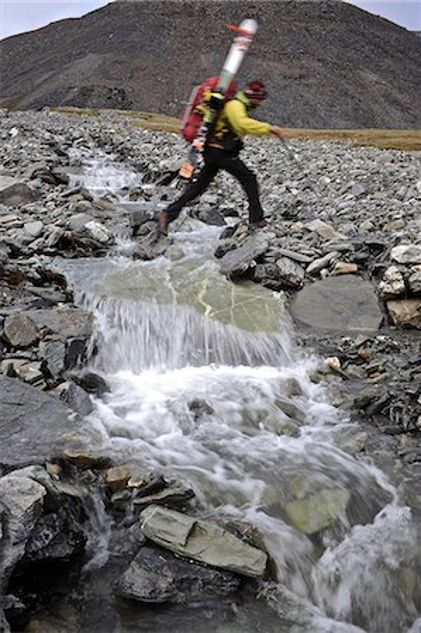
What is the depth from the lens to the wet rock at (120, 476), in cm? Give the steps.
Edges: (118, 465), (118, 490)
Actual size across the line of sight ≈ 19.3 cm
Size in pixels = 490 - 465 = 25 px
Focal length ≈ 600 px
Distance = focal length * actual size / size in pixels = 600 * 19.3 / 25 = 463.2 cm
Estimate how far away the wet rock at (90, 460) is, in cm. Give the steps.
Edges: (63, 458), (111, 461)
Actual size across the line of sight ≈ 37.7 cm
Size in pixels = sqrt((111 - 63)^2 + (461 - 458)^2) = 48 px
Distance = focal length * actual size / size in pixels = 600 * 37.7 / 48 = 471.2 cm
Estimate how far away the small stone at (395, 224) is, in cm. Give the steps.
Edges: (383, 228), (405, 222)
Actual size across the line of sight ≈ 35.4 cm
Size in pixels = sqrt((405 - 383)^2 + (228 - 222)^2) = 23 px
Distance = focal length * actual size / size in pixels = 600 * 35.4 / 23 = 923.5 cm
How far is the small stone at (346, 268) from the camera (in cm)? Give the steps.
Edges: (332, 270), (358, 268)
Actual size across the line of sight ≈ 37.0 cm
Size in pixels = sqrt((358 - 332)^2 + (270 - 268)^2) = 26 px
Distance = focal length * actual size / size in pixels = 600 * 37.0 / 26 = 853.8 cm
